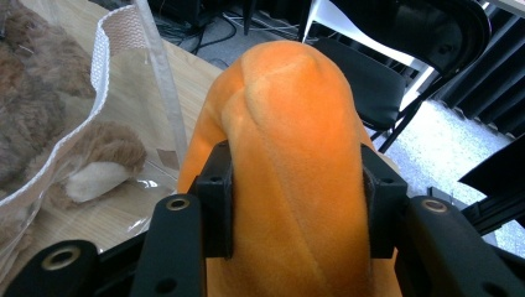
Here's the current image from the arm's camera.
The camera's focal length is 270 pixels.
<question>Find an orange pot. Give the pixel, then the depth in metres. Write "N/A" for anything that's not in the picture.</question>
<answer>N/A</answer>
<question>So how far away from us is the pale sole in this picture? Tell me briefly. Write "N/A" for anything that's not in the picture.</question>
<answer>0.214 m or so.</answer>
